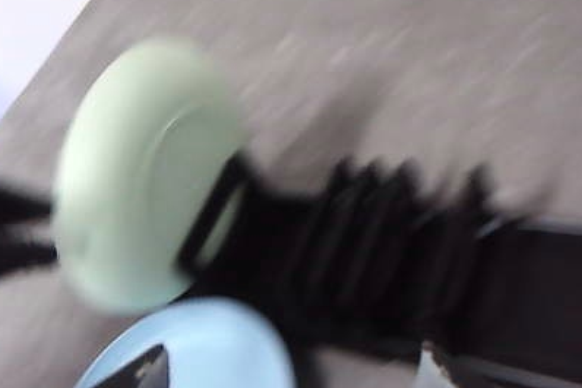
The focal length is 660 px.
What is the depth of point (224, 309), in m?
0.496
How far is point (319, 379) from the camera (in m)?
0.450
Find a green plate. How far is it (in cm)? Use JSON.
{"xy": [155, 132], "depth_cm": 41.5}
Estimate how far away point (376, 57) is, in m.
0.614
